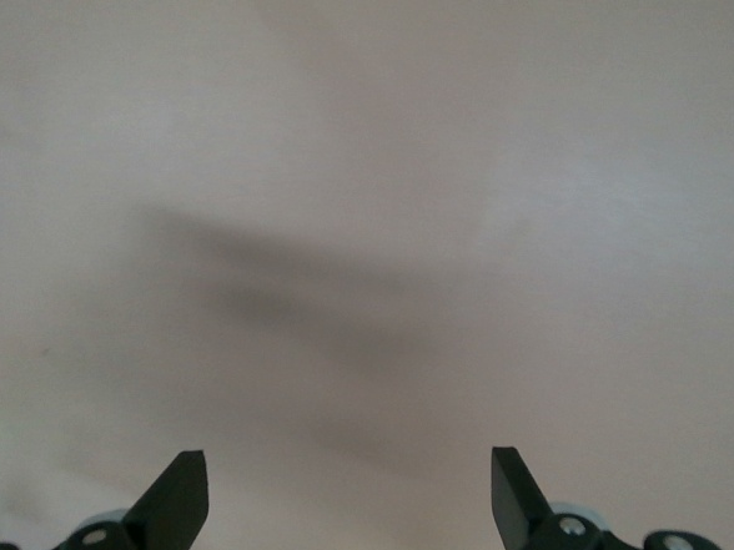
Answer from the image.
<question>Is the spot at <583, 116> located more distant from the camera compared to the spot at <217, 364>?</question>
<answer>no</answer>
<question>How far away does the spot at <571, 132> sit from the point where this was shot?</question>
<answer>about 51.8cm</answer>
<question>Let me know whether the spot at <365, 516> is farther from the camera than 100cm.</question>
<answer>no</answer>
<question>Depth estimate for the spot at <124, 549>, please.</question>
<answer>about 10.1cm</answer>
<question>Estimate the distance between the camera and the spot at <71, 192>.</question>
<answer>about 69.2cm</answer>
